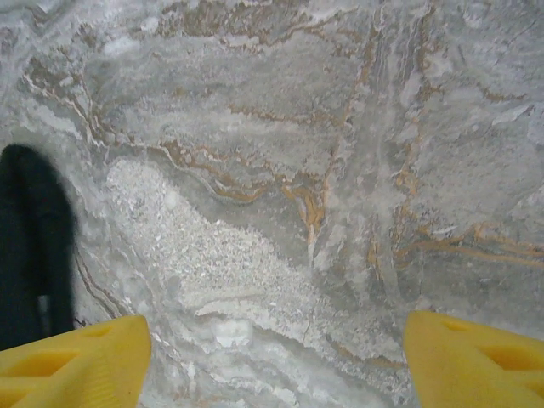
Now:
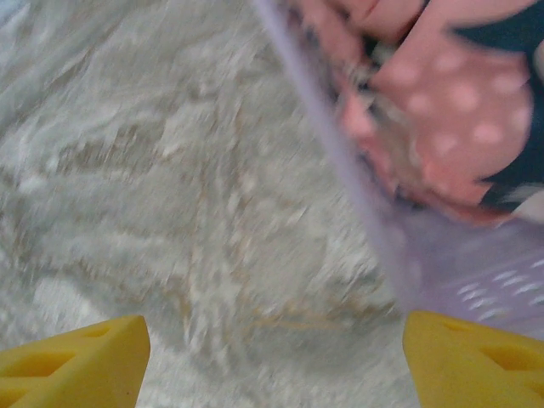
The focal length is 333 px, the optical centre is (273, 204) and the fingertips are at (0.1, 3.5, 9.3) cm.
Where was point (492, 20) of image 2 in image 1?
out of view
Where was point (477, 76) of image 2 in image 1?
out of view
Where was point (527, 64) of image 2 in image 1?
out of view
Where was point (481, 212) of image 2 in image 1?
out of view
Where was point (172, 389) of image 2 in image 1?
[280, 308]
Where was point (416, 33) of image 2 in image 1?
out of view
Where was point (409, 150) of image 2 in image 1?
out of view
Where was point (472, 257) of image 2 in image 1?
out of view
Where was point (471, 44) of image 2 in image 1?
out of view
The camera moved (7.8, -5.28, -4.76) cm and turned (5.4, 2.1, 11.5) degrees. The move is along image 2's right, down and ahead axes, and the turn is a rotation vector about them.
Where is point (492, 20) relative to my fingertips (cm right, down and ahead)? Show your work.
Same point in image 1: out of view, so can't triangulate
Depth by eye: about 13.1 cm
Right of the camera = (x - centre x) * depth / focal length = (492 - 273) * 13.1 / 333 = 8.6 cm
Down from the camera = (y - centre y) * depth / focal length = (20 - 204) * 13.1 / 333 = -7.2 cm
From the fingertips = (right, down, depth) - fingertips = (8.6, -7.2, 13.1) - (0.1, 3.5, 9.3) = (8.5, -10.7, 3.8) cm
If I closed now, would that point be between the fingertips? no
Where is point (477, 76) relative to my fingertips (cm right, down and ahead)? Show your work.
Same point in image 1: out of view, so can't triangulate
Depth by eye: about 13.9 cm
Right of the camera = (x - centre x) * depth / focal length = (477 - 273) * 13.9 / 333 = 8.5 cm
Down from the camera = (y - centre y) * depth / focal length = (76 - 204) * 13.9 / 333 = -5.3 cm
From the fingertips = (right, down, depth) - fingertips = (8.5, -5.3, 13.9) - (0.1, 3.5, 9.3) = (8.4, -8.8, 4.6) cm
If I closed now, would that point be between the fingertips? no
